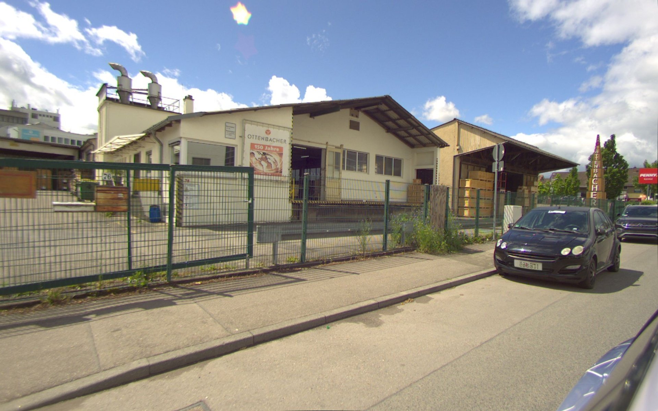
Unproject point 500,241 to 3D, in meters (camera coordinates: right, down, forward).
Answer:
(3.70, 0.82, 7.14)

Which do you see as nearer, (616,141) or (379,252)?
(379,252)

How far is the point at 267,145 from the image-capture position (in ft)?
46.7

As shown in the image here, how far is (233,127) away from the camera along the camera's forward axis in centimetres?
1331

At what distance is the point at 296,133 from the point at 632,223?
15.4 meters

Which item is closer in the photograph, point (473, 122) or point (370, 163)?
point (370, 163)

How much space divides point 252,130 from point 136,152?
743 centimetres

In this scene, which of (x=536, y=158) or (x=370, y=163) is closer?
(x=370, y=163)

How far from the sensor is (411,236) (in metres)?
9.44

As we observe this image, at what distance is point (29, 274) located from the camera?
17.2 ft

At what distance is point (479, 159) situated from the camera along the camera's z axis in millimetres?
28348

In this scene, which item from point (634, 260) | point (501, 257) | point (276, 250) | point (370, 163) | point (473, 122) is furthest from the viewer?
point (473, 122)

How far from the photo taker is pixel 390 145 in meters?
22.7

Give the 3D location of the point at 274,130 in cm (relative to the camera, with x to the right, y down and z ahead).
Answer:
(-212, -289, 1435)

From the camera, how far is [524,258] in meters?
6.36

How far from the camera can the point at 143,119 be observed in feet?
78.8

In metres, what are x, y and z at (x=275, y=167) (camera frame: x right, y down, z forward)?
(-2.09, -1.39, 14.49)

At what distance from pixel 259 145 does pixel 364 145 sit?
8.80 metres

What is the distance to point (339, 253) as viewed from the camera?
771cm

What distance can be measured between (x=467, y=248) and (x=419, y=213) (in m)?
1.70

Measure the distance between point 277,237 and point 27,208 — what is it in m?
3.60

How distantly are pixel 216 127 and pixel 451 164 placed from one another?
19727 millimetres

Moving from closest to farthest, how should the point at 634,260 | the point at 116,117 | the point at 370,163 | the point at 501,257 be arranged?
1. the point at 501,257
2. the point at 634,260
3. the point at 370,163
4. the point at 116,117
